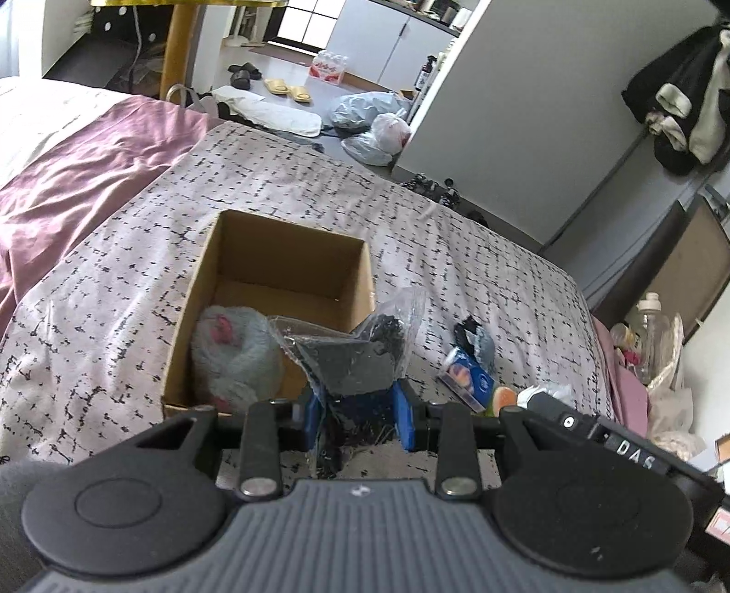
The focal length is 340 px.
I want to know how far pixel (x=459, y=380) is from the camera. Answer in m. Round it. Looks like 0.38 m.
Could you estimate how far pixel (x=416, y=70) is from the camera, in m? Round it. It's roughly 2.12 m from the lens.
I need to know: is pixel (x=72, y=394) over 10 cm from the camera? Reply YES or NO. YES
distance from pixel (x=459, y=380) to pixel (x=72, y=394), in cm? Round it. My estimate is 40 cm.
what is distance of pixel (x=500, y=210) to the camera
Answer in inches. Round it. Approximately 63 in.
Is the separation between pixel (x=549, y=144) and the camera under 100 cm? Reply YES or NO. NO
